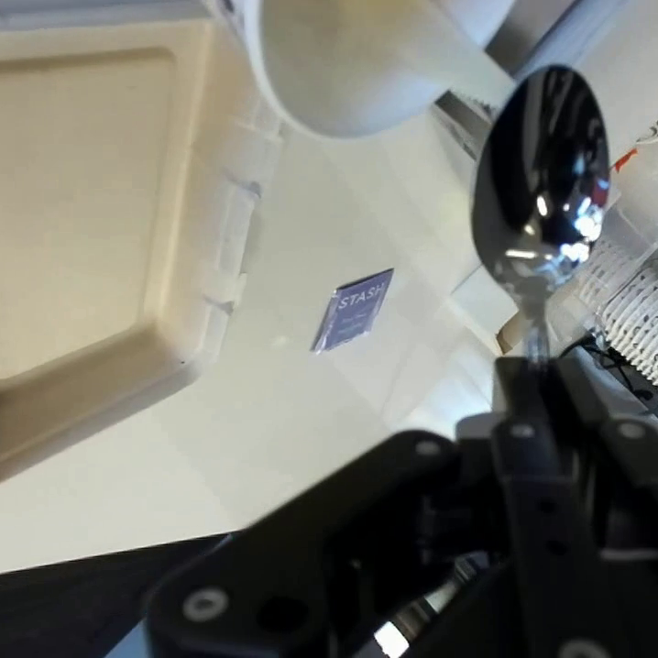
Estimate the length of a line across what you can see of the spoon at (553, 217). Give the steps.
True size ≈ 3.1 cm
Edges: (473, 203), (601, 226)
Size in the image = √((601 − 473)² + (226 − 203)²) = 130 px
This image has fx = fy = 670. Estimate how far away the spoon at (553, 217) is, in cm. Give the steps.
Depth = focal length × true size / size in the image = 670 × 3.1 / 130 = 16.0 cm
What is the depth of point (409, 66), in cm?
19.6
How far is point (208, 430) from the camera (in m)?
0.52
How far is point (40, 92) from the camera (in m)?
0.23
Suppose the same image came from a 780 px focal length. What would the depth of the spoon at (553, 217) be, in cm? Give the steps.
Depth = focal length × true size / size in the image = 780 × 3.1 / 130 = 18.6 cm
